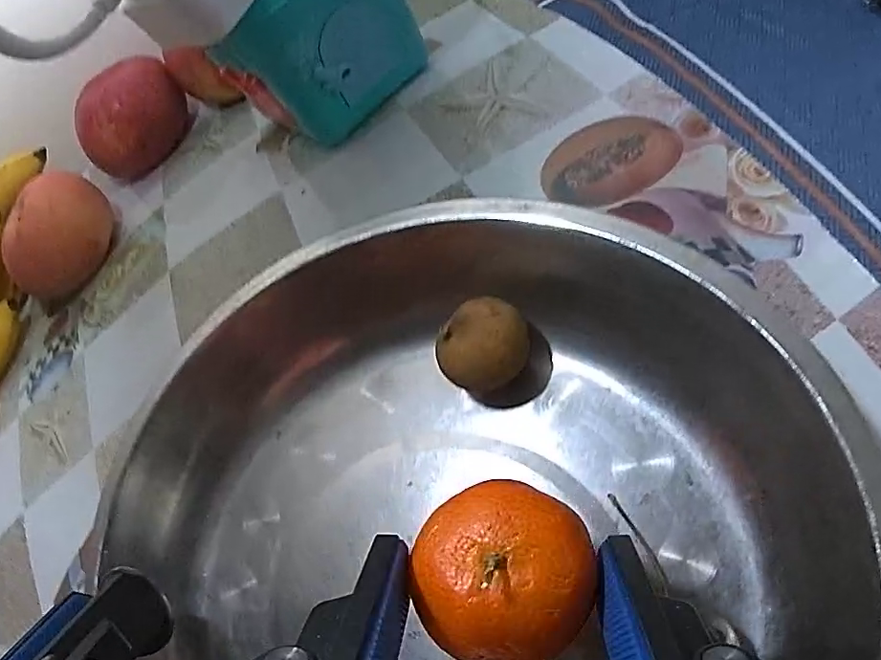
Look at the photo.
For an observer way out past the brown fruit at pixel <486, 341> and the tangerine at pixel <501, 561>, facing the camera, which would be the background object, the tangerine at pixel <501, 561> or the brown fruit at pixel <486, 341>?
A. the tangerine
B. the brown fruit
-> A
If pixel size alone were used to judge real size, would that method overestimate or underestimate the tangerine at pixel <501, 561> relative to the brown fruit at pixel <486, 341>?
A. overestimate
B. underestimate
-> A
